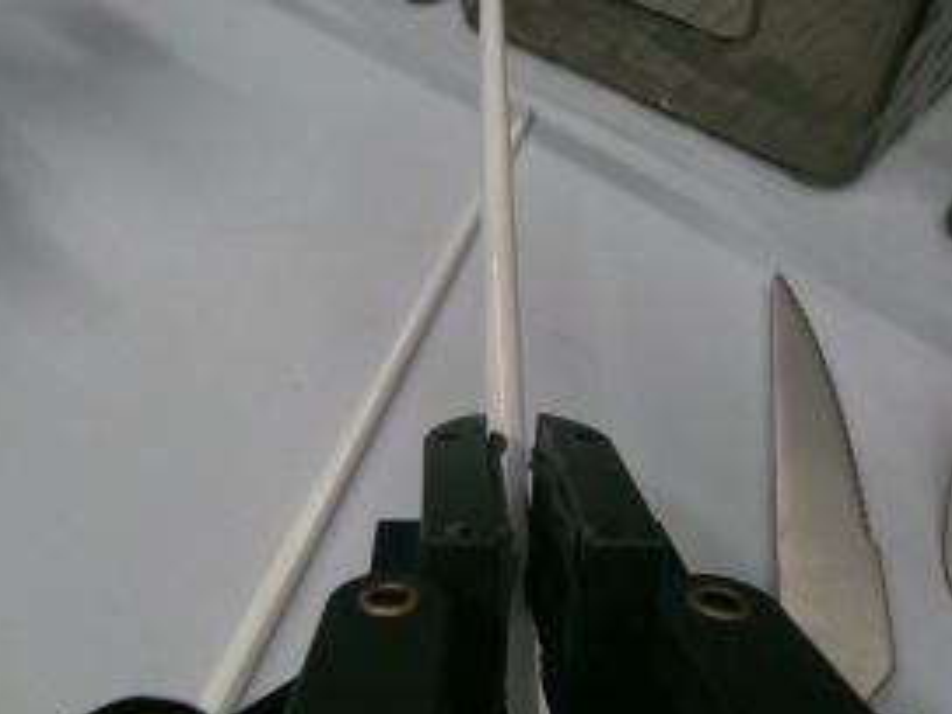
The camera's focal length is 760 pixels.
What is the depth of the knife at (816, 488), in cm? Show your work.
True span: about 1.7 cm
Endpoints: (779, 494), (859, 483)
Apparent span = sqrt((859 - 779)^2 + (494 - 483)^2) = 81 px
Depth = focal length * true span / apparent span = 760 * 1.7 / 81 = 16.0 cm
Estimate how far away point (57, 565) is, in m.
0.191
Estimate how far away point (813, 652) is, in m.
0.060
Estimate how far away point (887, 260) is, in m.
0.192
